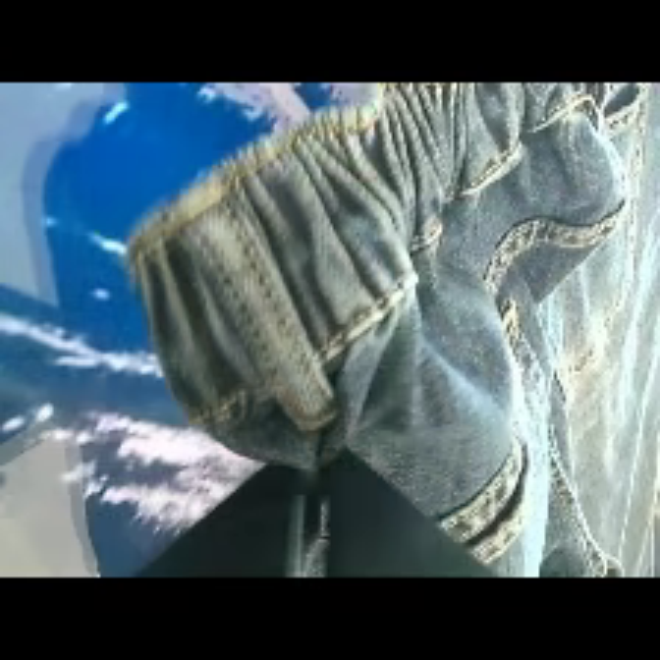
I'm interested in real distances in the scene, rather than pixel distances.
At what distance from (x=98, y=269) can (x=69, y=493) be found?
0.209ft

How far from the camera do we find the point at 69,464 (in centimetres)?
19.4

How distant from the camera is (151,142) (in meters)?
0.186

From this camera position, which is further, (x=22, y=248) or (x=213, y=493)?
(x=213, y=493)

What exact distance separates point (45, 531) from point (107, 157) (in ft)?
0.337

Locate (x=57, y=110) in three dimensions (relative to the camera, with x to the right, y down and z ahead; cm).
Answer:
(-5.9, -5.4, 16.6)

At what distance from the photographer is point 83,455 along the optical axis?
0.645ft

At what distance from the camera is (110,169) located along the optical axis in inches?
7.04

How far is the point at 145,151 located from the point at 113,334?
49mm

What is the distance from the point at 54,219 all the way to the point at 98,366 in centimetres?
4.2

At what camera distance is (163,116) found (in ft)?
0.610

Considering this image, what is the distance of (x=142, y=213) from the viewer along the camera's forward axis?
189mm

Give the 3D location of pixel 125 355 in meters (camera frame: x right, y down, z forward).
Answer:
(-0.051, 0.004, 0.197)

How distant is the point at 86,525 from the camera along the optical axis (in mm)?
204

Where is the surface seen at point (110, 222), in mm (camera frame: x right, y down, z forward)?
(-51, -31, 183)

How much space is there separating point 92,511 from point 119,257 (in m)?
0.074

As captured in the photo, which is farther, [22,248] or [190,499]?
[190,499]

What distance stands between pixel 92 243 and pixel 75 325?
0.86 inches

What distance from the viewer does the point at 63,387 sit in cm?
18.6

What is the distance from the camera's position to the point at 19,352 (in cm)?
17.4
